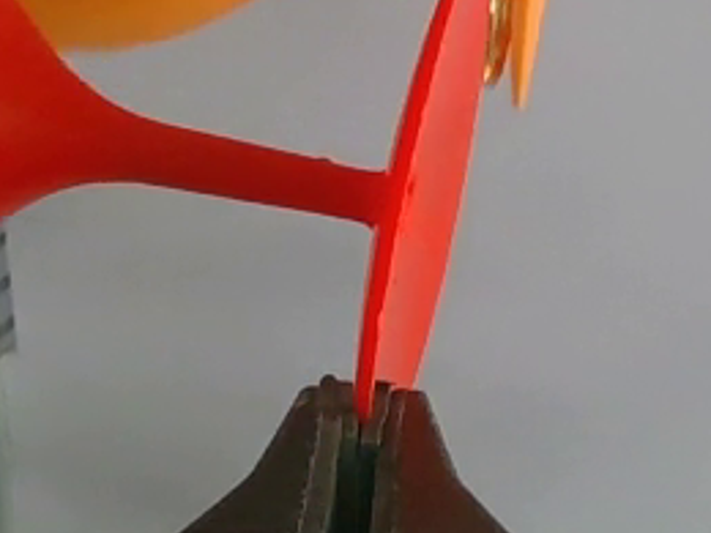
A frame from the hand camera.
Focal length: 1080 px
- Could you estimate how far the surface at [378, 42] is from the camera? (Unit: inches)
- 21.7 in, roughly.
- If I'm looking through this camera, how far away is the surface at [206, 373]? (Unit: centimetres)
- It's roughly 66.9 cm from the lens.
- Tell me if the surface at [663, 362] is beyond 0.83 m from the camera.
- No.
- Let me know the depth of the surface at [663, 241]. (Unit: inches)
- 21.6 in from the camera.
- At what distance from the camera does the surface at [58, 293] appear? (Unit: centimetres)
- 67.9 cm or so.
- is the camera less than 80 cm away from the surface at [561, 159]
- Yes.
